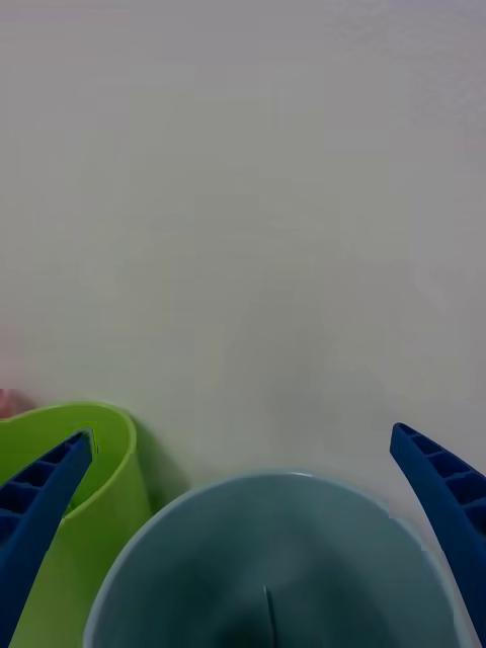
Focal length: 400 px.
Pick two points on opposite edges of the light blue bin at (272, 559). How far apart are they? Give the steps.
True size ≈ 16.1 cm
Edge pixels: (116, 560), (432, 560)
Size in pixels = 432 - 116 = 316 px
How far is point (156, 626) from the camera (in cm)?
23.0
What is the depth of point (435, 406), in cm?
21.2
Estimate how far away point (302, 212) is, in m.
0.217
